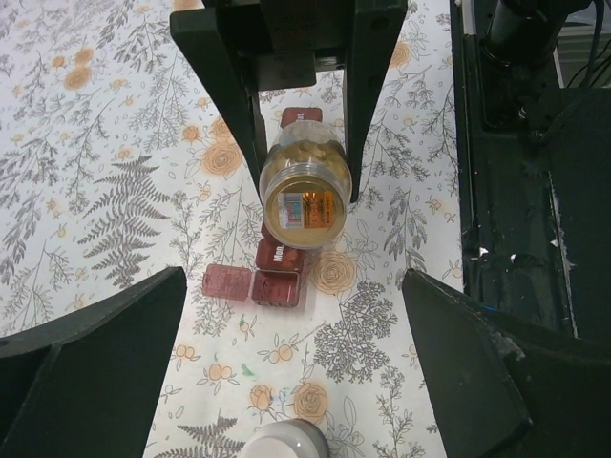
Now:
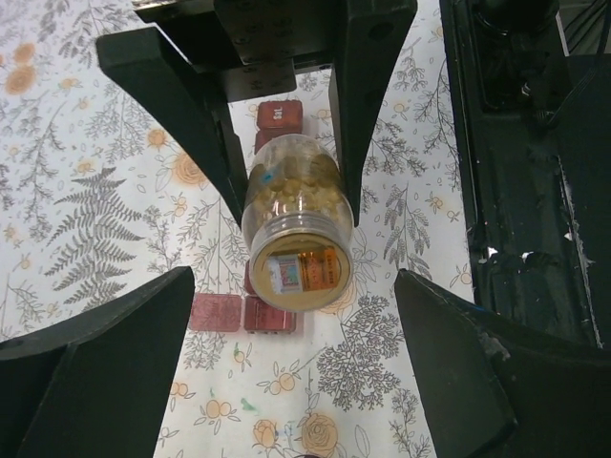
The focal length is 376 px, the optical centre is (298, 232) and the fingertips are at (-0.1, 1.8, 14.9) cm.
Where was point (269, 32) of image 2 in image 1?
[297, 24]
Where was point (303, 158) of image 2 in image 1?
[316, 133]
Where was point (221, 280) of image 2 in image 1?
[234, 258]
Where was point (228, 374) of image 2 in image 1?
[232, 342]
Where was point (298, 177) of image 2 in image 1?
[310, 151]
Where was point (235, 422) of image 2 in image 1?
[234, 385]
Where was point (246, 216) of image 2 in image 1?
[264, 172]
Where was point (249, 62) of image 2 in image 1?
[279, 51]
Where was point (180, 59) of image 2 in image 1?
[227, 40]
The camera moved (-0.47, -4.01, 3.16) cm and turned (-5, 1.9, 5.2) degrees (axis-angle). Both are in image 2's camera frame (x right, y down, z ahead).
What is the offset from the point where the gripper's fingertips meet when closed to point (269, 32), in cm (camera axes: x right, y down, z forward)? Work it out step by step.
In image 1: (297, 24)
Lens distortion: small
Without the rotation = (297, 24) rotated by (5, -1.9, -5.2) degrees = (263, -20)
Disparity in y = -20 - 32 = -52 px
Pixels from centre = -20 - 232 = -252 px
Depth = (focal length * move down - pixels from centre * move ahead) / disparity = (376 * (-4.01) - (-252) * 3.16) / (-52) = (-1507.76 - (-796.32)) / (-52) = -711.44 / (-52) = 13.7 cm
Right of the camera = (x - centre x) * depth / focal length = (269 - 298) * 13.7 / 376 = -1.1 cm
Down from the camera = (y - centre y) * depth / focal length = (32 - 232) * 13.7 / 376 = -7.3 cm
From the fingertips = (right, down, depth) - fingertips = (-1.1, -7.3, 13.7) - (-0.1, 1.8, 14.9) = (-1.0, -9.1, -1.2) cm
Between the fingers? no
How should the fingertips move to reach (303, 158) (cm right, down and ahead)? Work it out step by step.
In image 1: (316, 133)
Lens distortion: small
Without the rotation = (316, 133) rotated by (5, -1.9, -5.2) degrees = (293, 96)
Disparity in y = 96 - 158 = -62 px
Pixels from centre = 96 - 232 = -136 px
Depth = (focal length * move down - pixels from centre * move ahead) / disparity = (376 * (-4.01) - (-136) * 3.16) / (-62) = (-1507.76 - (-429.76)) / (-62) = -1078 / (-62) = 17.4 cm
Right of the camera = (x - centre x) * depth / focal length = (303 - 298) * 17.4 / 376 = 0.2 cm
Down from the camera = (y - centre y) * depth / focal length = (158 - 232) * 17.4 / 376 = -3.4 cm
From the fingertips = (right, down, depth) - fingertips = (0.2, -3.4, 17.4) - (-0.1, 1.8, 14.9) = (0.3, -5.2, 2.5) cm
Between the fingers? no
